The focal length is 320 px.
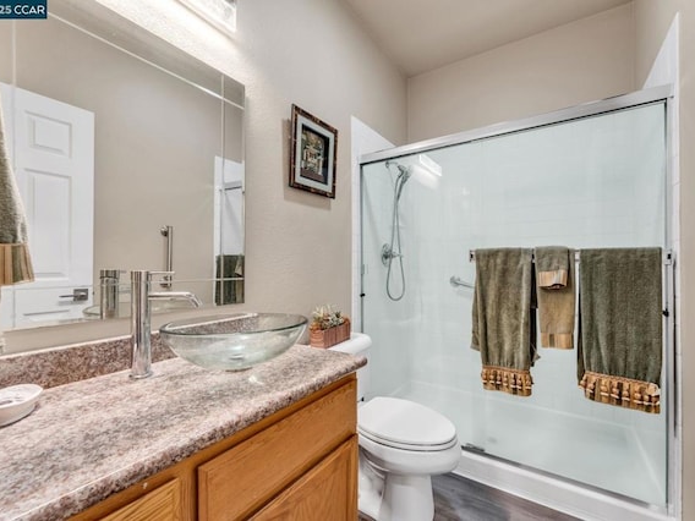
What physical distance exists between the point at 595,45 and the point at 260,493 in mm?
2917

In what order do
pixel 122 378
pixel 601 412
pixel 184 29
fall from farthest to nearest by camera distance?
pixel 601 412 > pixel 184 29 > pixel 122 378

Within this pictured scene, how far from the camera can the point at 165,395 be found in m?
0.76

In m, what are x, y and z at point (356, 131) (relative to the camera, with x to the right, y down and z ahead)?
(0.07, -0.84, 2.07)

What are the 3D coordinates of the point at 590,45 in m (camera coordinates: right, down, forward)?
(1.59, -1.40, 2.01)

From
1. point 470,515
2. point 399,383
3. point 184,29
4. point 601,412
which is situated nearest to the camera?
point 184,29

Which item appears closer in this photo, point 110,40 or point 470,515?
point 110,40

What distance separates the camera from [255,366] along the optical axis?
0.94 meters

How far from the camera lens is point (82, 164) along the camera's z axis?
91 centimetres

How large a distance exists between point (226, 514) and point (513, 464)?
5.06 ft

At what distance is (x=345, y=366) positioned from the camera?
94cm

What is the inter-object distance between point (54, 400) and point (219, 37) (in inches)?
50.6

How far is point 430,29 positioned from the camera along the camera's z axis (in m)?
2.14

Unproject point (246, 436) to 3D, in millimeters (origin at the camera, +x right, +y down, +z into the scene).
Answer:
(-207, 364, 672)

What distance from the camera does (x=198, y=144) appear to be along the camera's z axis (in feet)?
3.92

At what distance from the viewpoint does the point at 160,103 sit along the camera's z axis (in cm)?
110

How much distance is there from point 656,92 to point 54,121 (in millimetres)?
2122

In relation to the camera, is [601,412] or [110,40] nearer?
[110,40]

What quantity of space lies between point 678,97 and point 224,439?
6.28ft

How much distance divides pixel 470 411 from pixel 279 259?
1529mm

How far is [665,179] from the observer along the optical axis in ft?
4.33

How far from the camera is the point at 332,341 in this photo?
5.28 ft

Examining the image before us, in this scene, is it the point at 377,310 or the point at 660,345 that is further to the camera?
the point at 377,310
